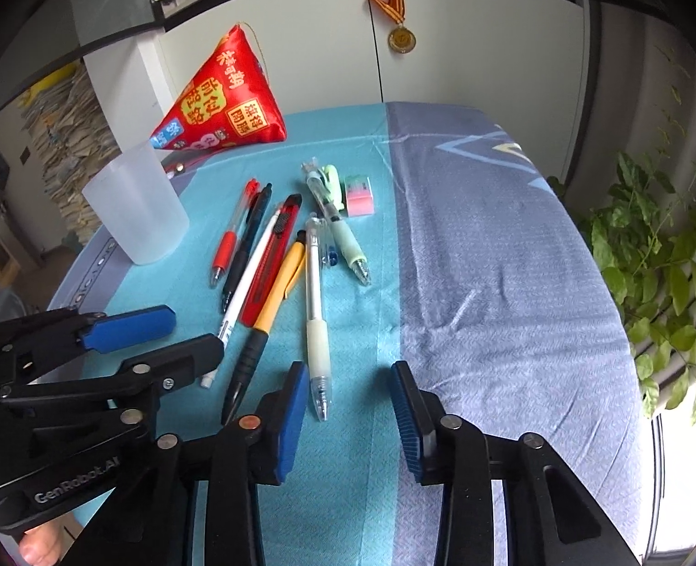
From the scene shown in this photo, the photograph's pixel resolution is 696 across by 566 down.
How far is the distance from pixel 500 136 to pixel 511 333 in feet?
0.886

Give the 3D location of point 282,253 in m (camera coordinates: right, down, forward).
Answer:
(-0.044, -0.020, 0.184)

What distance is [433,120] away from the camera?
12.43 inches

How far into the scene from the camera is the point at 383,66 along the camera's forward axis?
1.608 ft

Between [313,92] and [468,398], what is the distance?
2.236 ft

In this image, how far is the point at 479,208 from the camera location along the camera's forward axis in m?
0.193

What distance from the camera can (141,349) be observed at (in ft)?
0.495

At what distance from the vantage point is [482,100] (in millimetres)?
510

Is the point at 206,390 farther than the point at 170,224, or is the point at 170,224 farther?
the point at 170,224

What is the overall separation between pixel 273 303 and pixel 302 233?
5.9 cm

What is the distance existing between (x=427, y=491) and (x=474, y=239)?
0.493 feet

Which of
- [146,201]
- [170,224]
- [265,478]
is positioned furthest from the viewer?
[170,224]

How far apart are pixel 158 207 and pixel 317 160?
0.527 feet

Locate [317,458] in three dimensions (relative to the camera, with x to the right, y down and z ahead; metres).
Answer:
(-0.013, 0.075, 0.104)

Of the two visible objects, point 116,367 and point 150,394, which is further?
point 116,367

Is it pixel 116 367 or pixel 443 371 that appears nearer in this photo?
pixel 443 371

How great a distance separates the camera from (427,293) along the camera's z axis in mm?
151

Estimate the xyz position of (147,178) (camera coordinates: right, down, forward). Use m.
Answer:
(-0.162, -0.087, 0.175)

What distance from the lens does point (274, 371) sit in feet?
0.437

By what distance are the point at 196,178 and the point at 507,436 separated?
39.8 centimetres

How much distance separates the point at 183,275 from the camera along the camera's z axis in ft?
0.635

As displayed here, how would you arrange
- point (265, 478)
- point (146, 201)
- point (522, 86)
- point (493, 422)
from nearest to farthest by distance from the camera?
1. point (265, 478)
2. point (493, 422)
3. point (146, 201)
4. point (522, 86)

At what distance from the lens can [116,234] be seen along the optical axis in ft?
0.613
